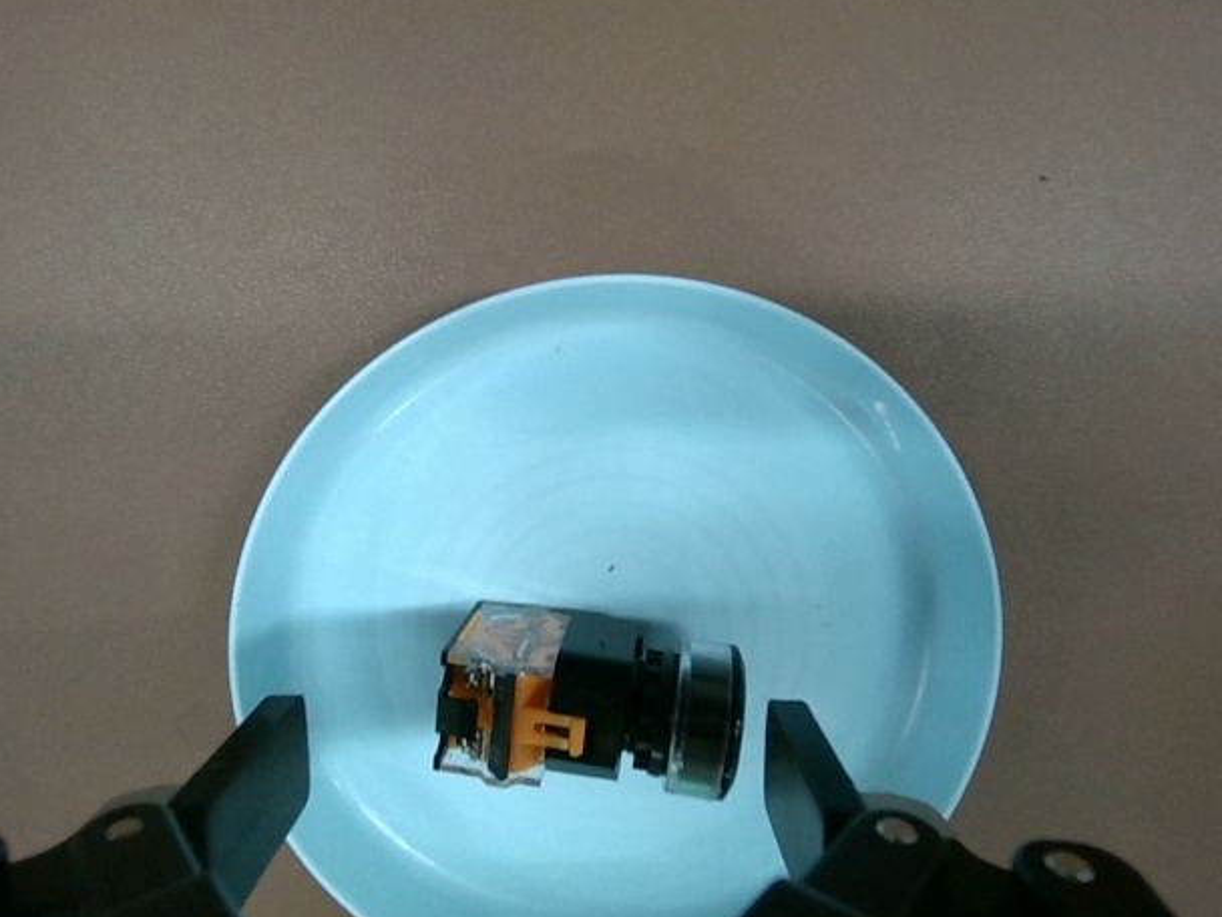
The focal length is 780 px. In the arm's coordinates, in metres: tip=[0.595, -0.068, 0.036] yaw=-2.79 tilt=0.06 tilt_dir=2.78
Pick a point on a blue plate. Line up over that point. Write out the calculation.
Blue plate: pixel (620, 441)
Going straight down, the gripper lands at: (536, 733)
Offset right in the image ~ 0.022 m
Offset up in the image ~ 0.060 m
Image right, in the arm's axes = (cos(yaw), sin(yaw)) = (cos(-2.79), sin(-2.79)) = (-0.939, -0.344)
Image up, in the arm's axes = (-sin(yaw), cos(yaw)) = (0.344, -0.939)
Move = offset right * image right + offset up * image up = 0.022 * (-0.939, -0.344) + 0.060 * (0.344, -0.939) = (0.000, -0.064) m
Goal = tip + move = (0.595, -0.068) + (0.000, -0.064) = (0.595, -0.132) m
Distance to move = sqrt(0.000**2 + (-0.064)**2) = 0.064 m
Lined up already (within 0.02 m)? 0.064 >= 0.02, so no
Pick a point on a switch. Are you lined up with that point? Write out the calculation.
Switch: pixel (579, 698)
Going straight down, the gripper lands at: (536, 733)
Offset right in the image ~ 0.009 m
Offset up in the image ~ 0.008 m
Image right, in the arm's axes = (cos(yaw), sin(yaw)) = (cos(-2.79), sin(-2.79)) = (-0.939, -0.344)
Image up, in the arm's axes = (-sin(yaw), cos(yaw)) = (0.344, -0.939)
Move = offset right * image right + offset up * image up = 0.009 * (-0.939, -0.344) + 0.008 * (0.344, -0.939) = (-0.006, -0.011) m
Goal = tip + move = (0.595, -0.068) + (-0.006, -0.011) = (0.589, -0.079) m
Distance to move = sqrt((-0.006)**2 + (-0.011)**2) = 0.013 m
Lined up (within 0.02 m)? 0.013 < 0.02, so yes
